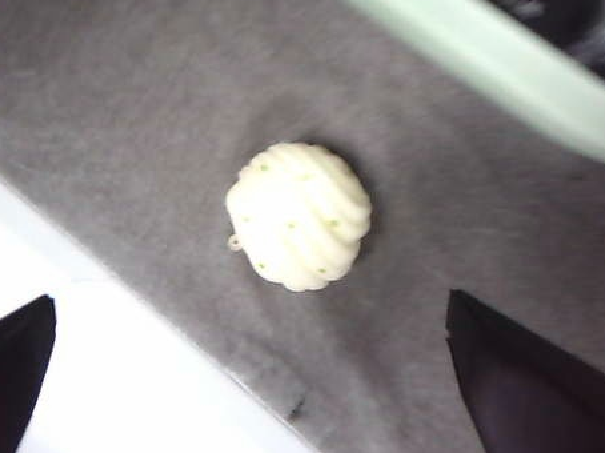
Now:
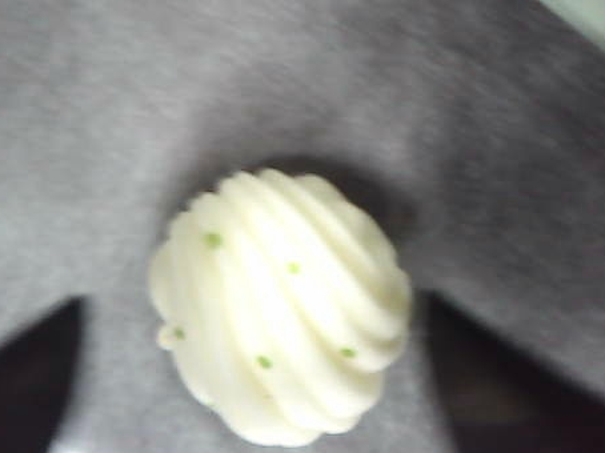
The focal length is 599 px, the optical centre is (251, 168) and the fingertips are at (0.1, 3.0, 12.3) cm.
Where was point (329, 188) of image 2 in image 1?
[326, 150]
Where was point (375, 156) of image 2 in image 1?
[351, 141]
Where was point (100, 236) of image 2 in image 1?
[195, 190]
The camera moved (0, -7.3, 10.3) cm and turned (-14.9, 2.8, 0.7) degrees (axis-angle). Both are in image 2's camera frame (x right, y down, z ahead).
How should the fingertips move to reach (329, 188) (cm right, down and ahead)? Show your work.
Same point in image 1: (326, 150)
Lens distortion: small
Corrected for the turn = (326, 150) rotated by (14.9, -2.8, -0.7) degrees = (298, -11)
Parallax in y = -11 - 188 = -199 px
Pixels from centre = -11 - 168 = -179 px
Depth = (focal length * move down - pixels from centre * move ahead) / parallax = (599 * (-7.3) - (-179) * 10.3) / (-199) = (-4372.7 - (-1843.7)) / (-199) = -2529 / (-199) = 12.7 cm
Right of the camera = (x - centre x) * depth / focal length = (329 - 251) * 12.7 / 599 = 1.7 cm
Down from the camera = (y - centre y) * depth / focal length = (188 - 168) * 12.7 / 599 = 0.4 cm
From the fingertips = (right, down, depth) - fingertips = (1.7, 0.4, 12.7) - (0.1, 3.0, 12.3) = (1.6, -2.6, 0.4) cm
Between the fingers? no
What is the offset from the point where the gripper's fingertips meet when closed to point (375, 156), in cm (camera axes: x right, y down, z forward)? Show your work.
Same point in image 1: (351, 141)
Lens distortion: small
Corrected for the turn = (351, 141) rotated by (14.9, -2.8, -0.7) degrees = (324, -21)
Parallax in y = -21 - 156 = -177 px
Pixels from centre = -21 - 168 = -189 px
Depth = (focal length * move down - pixels from centre * move ahead) / parallax = (599 * (-7.3) - (-189) * 10.3) / (-177) = (-4372.7 - (-1946.7)) / (-177) = -2426 / (-177) = 13.7 cm
Right of the camera = (x - centre x) * depth / focal length = (375 - 251) * 13.7 / 599 = 2.8 cm
Down from the camera = (y - centre y) * depth / focal length = (156 - 168) * 13.7 / 599 = -0.3 cm
From the fingertips = (right, down, depth) - fingertips = (2.8, -0.3, 13.7) - (0.1, 3.0, 12.3) = (2.7, -3.3, 1.4) cm
Between the fingers? no
